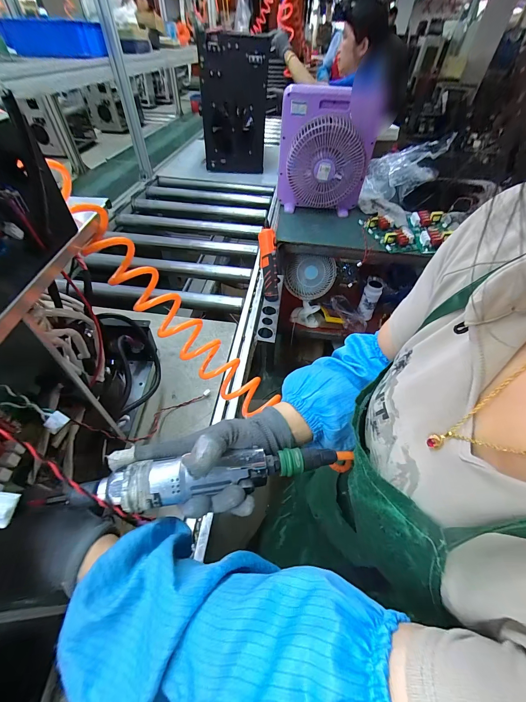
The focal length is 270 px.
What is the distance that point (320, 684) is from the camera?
0.145m

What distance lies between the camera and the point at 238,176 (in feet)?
4.276

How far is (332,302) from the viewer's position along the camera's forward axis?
122.1cm

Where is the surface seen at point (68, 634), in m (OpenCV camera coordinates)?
(-0.135, 0.198, 0.191)

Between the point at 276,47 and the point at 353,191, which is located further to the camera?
the point at 276,47

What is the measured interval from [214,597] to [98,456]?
0.368 metres

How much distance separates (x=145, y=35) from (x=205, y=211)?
0.640 meters

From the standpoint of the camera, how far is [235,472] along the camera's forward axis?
262 mm

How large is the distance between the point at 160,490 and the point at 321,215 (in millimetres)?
1058

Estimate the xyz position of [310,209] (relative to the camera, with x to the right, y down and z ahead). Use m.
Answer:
(0.181, -0.541, 1.046)

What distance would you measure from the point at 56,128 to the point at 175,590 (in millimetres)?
1748

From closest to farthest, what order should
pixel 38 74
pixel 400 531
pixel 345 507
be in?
pixel 400 531 < pixel 345 507 < pixel 38 74

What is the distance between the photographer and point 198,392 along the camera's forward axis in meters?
0.560

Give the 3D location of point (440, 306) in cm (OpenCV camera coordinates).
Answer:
(15.4, -3.9, 23.7)

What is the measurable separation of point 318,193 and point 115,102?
52.12 inches

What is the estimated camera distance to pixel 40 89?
0.839m

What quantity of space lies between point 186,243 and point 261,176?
64.6 centimetres

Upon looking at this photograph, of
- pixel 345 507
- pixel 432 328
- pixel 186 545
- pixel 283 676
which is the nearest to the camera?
pixel 283 676

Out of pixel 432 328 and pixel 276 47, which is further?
pixel 276 47

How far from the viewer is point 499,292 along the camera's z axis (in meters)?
0.168

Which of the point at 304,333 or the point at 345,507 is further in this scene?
the point at 304,333

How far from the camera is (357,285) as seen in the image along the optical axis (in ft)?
4.529

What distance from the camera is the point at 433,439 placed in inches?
8.15
